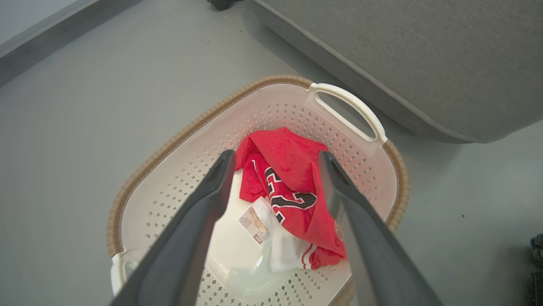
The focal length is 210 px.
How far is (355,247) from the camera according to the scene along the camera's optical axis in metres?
0.066

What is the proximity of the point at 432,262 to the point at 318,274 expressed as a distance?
0.224m

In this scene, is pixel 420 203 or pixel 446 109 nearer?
pixel 446 109

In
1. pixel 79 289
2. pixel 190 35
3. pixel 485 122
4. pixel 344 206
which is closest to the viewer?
pixel 344 206

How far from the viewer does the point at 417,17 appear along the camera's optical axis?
0.731 ft

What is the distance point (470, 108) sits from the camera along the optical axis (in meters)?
0.244

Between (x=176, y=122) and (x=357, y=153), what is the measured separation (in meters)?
0.346

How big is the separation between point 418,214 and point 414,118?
0.173 m

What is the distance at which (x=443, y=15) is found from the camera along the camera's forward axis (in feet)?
0.674

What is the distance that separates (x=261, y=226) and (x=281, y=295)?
0.099 metres

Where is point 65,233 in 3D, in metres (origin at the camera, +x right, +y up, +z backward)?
(-0.355, -0.153, -0.337)

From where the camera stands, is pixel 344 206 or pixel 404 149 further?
pixel 404 149

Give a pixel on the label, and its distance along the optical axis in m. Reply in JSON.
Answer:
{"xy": [254, 219], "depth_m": 0.346}

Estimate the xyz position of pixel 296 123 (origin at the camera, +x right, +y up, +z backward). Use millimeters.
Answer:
(41, 36, -338)

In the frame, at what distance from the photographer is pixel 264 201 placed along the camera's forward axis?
12.80 inches

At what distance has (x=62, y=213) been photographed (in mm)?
349

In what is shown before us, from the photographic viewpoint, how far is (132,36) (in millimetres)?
513

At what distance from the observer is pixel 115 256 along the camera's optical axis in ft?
0.606
